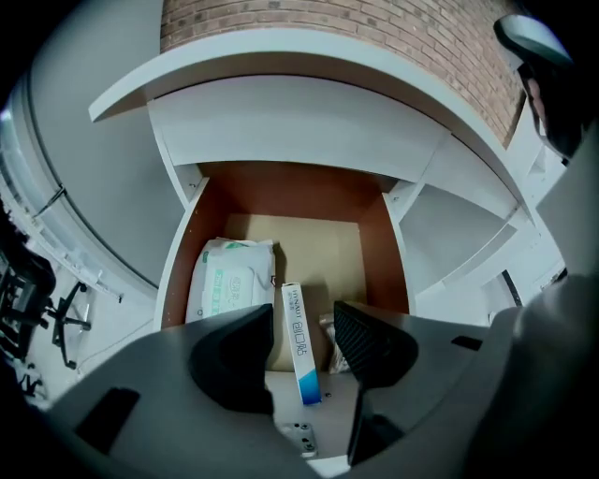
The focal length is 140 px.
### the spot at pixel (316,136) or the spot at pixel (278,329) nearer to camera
the spot at pixel (316,136)

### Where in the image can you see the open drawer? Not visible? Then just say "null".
(182,252)

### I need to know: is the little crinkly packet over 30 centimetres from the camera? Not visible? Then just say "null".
nope

